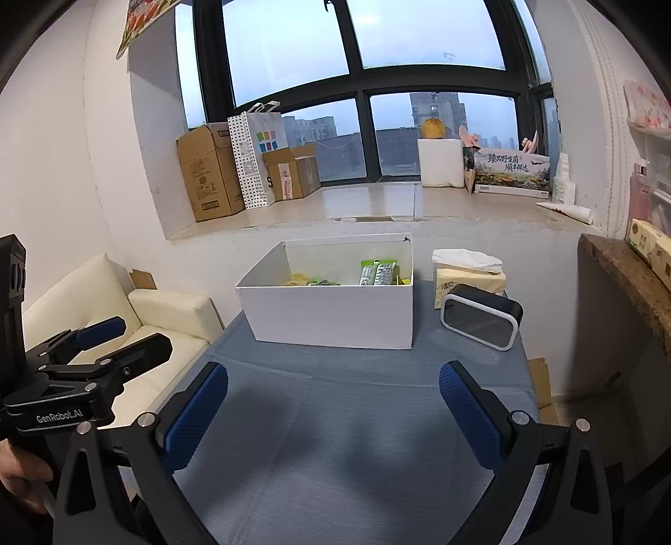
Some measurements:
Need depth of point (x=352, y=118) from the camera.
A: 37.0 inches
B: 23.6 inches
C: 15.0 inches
A
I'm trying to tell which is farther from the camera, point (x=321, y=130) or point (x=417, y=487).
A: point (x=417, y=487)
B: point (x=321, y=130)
B
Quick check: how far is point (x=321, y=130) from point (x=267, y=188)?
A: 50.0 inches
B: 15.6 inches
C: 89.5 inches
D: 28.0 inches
B
